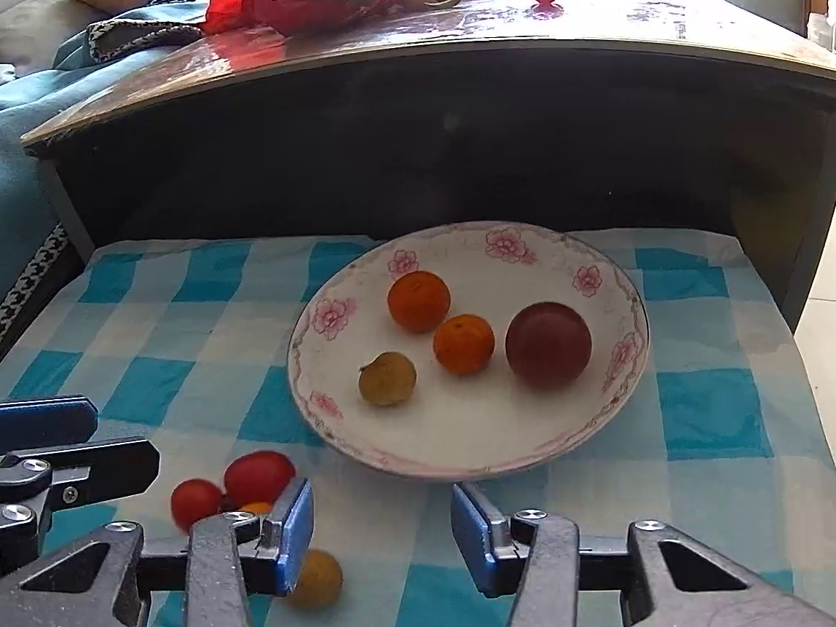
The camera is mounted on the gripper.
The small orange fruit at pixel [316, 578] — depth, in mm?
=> around 202 mm
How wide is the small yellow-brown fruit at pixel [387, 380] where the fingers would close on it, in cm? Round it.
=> around 3 cm
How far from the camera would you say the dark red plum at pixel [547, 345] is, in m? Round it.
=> around 0.24 m
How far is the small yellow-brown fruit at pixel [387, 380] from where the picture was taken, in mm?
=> around 262 mm
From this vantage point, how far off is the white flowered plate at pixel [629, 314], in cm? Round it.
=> around 25 cm
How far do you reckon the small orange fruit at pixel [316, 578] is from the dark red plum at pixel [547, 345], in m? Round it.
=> around 0.14 m
